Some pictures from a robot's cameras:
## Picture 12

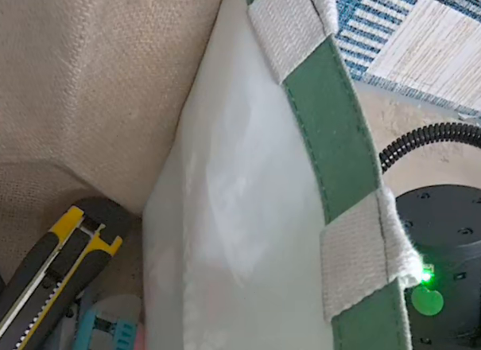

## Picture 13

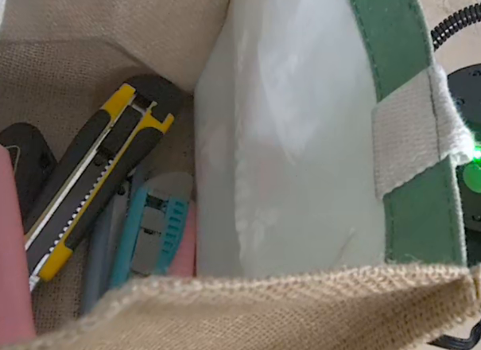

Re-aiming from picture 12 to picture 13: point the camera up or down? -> Down.
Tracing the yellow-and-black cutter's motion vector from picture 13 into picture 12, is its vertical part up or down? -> Down.
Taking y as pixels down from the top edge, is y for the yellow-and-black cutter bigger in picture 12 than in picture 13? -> Yes.
